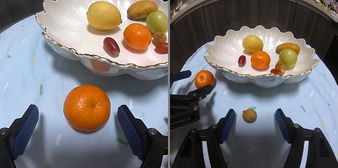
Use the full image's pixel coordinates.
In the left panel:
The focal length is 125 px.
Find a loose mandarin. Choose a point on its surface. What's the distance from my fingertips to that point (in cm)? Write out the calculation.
Where the fingertips would meet: pixel (77, 106), depth ≈ 13.1 cm
Loose mandarin: pixel (86, 107), depth ≈ 10.8 cm
Forward = object depth − fingertip depth = 10.8 − 13.1 = -2.3 cm
Right of the fingertips ≈ 0.8 cm
Down from the fingertips ≈ -0.4 cm
Straight-line distance = √(forward² + right² + down²) = √((-2.3)² + 0.8² + (-0.4)²) = 2.5 cm
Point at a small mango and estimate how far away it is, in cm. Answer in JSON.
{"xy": [142, 9], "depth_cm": 21.4}
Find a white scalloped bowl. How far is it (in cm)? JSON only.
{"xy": [63, 16], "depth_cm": 22.4}
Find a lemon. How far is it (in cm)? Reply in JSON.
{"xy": [103, 15], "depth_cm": 18.7}
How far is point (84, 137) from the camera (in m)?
0.122
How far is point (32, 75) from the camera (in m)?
0.180
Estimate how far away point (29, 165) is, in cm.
10.3
